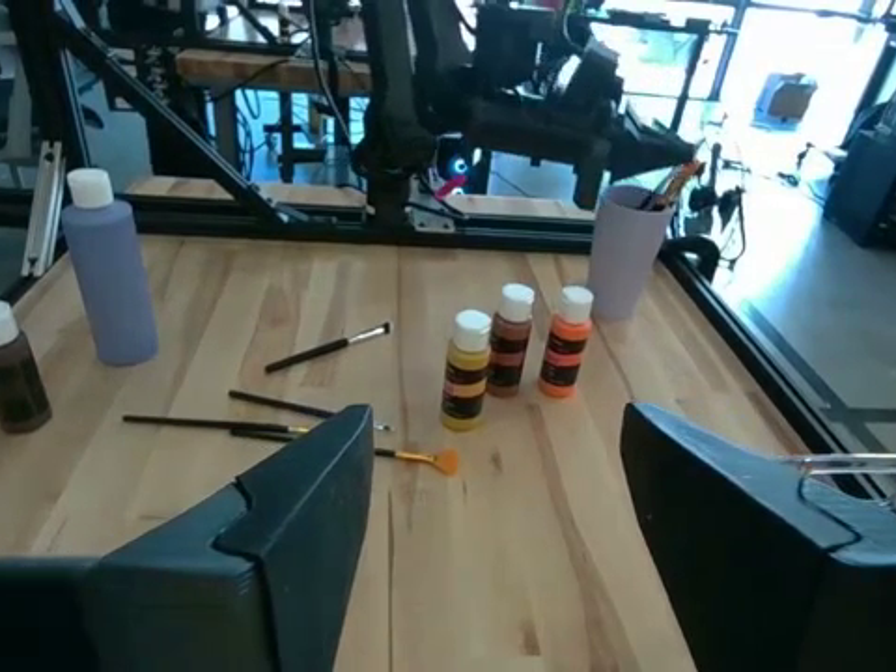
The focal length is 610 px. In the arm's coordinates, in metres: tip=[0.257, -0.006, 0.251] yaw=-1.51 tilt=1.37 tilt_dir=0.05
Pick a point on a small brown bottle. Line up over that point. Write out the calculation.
Small brown bottle: at (2, 355)
Where the gripper would land: below the picture
Offset right in the picture ≈ -0.313 m
Offset up in the picture ≈ 0.256 m
Picture right, in the arm's axes = (cos(yaw), sin(yaw)) = (cos(-1.51), sin(-1.51)) = (0.061, -0.998)
Picture up, in the arm's axes = (-sin(yaw), cos(yaw)) = (0.998, 0.061)
Move = offset right × picture right + offset up × picture up = -0.313 × (0.061, -0.998) + 0.256 × (0.998, 0.061) = (0.236, 0.328) m
Goal = tip + move = (0.257, -0.006) + (0.236, 0.328) = (0.493, 0.322) m
Distance to move = √(0.236² + 0.328²) = 0.404 m
Lined up already (within 0.02 m)? 0.404 ≥ 0.02, so no
